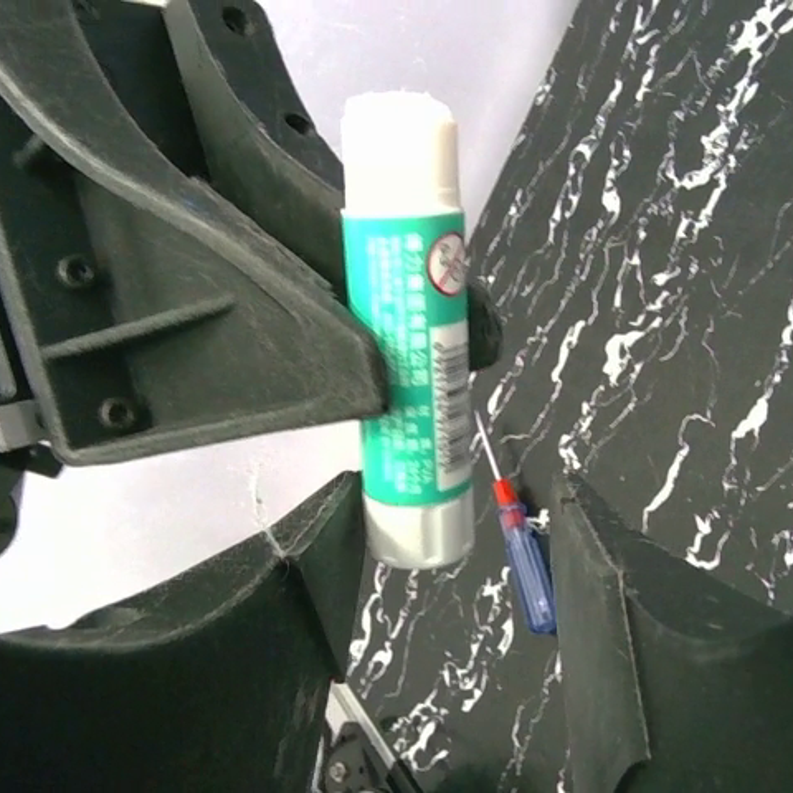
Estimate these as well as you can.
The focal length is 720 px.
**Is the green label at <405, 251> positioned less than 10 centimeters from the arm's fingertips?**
Yes.

